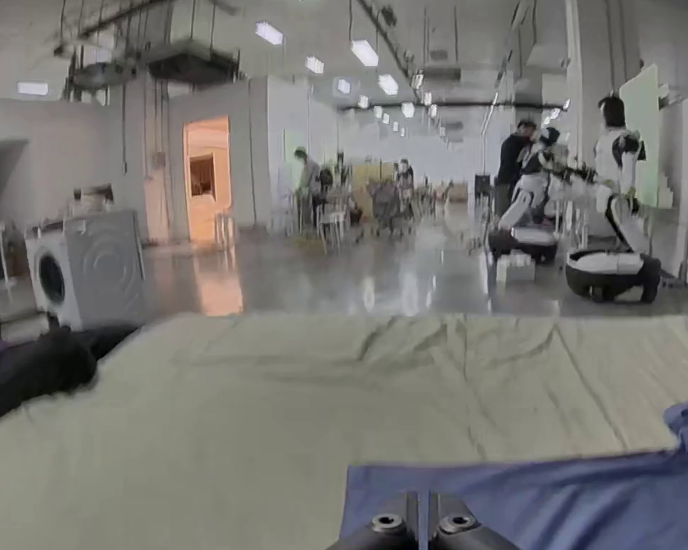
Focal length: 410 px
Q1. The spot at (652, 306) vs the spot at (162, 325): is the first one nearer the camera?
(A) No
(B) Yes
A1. A

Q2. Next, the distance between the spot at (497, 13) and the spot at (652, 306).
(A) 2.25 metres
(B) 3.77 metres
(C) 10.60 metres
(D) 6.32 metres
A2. D

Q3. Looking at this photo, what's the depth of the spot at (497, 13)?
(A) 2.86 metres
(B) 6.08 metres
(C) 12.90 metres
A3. B

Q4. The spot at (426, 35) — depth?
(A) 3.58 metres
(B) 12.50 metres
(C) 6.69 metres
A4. C

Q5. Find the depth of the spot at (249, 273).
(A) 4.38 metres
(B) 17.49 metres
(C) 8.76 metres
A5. A

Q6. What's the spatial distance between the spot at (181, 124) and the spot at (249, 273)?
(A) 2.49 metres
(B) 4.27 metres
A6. B

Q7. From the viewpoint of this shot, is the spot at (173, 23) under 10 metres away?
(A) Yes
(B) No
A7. A

